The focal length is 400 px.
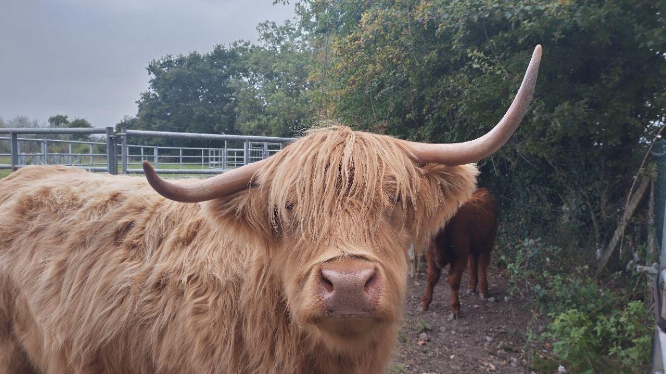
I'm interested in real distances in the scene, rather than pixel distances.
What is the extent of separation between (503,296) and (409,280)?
4.87 ft

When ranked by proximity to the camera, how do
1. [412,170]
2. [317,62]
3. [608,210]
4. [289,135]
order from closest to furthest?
1. [412,170]
2. [608,210]
3. [317,62]
4. [289,135]

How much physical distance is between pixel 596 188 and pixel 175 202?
4748mm

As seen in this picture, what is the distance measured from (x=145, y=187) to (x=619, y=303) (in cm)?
412

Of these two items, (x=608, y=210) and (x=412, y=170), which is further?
(x=608, y=210)

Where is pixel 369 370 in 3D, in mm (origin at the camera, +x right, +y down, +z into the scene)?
(168, 842, 1815)

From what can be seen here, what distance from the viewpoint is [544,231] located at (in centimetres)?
553

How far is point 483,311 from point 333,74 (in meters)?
4.32

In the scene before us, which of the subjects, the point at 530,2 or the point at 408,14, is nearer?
the point at 530,2

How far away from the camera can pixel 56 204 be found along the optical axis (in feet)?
8.54

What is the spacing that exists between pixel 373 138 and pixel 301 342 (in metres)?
0.95

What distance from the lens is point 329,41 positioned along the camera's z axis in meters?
9.92

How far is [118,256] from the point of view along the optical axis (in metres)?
2.19

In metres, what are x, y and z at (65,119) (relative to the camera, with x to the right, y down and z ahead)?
(-17.60, -4.46, 26.06)

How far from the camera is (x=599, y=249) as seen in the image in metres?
4.62

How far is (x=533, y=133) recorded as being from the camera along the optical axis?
14.4 feet

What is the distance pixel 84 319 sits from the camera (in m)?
2.13

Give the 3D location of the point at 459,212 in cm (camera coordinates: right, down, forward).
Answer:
(169, 34, 530)

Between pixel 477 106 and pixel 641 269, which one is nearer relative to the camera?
pixel 641 269

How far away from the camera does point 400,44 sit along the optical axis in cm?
546

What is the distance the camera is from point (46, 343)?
2279 millimetres

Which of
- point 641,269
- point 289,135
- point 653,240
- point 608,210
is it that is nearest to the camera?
point 641,269

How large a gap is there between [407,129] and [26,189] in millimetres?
4821
